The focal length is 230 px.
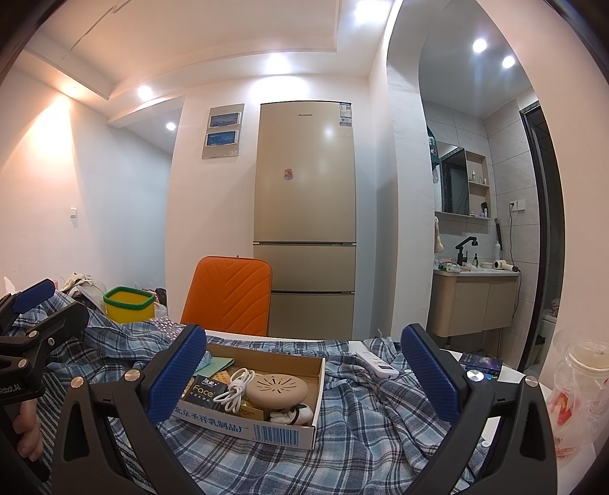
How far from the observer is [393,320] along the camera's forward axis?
1232 millimetres

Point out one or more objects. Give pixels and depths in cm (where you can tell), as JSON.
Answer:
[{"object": "cardboard box", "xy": [282, 432], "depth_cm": 19.4}, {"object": "round beige disc", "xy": [276, 388], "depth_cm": 26.6}, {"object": "white cable", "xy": [234, 388]}, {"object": "bench", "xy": [510, 377]}]

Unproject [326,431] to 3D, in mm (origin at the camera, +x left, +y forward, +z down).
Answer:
(-27, 221, 207)

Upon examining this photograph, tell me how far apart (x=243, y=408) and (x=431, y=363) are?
262 mm

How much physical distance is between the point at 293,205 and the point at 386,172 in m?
0.691

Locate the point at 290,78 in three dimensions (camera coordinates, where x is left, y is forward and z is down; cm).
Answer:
(11.9, 158.7, -153.9)

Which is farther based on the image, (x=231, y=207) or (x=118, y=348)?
(x=231, y=207)

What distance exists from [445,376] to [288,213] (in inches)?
44.16

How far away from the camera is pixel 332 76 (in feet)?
5.165

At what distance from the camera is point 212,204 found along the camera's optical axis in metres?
1.672

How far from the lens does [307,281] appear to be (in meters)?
1.160

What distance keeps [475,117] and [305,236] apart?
2.152 m

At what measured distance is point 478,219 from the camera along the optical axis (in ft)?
5.145

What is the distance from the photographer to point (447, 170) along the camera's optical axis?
1529 millimetres

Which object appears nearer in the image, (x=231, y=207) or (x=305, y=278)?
(x=305, y=278)

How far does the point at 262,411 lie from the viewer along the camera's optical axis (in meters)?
0.240

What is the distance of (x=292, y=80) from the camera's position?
1.588m

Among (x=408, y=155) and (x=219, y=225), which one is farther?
(x=219, y=225)
